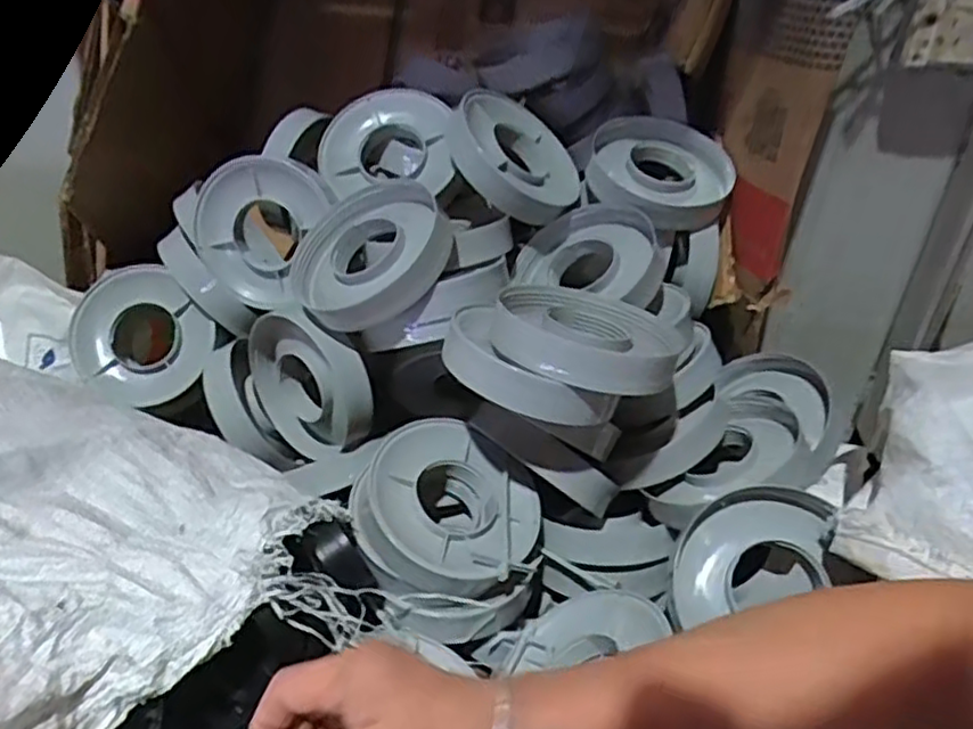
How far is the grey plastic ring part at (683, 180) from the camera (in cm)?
83.3
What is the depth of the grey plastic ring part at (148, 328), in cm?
82.0
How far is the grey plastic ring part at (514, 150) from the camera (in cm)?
81.2
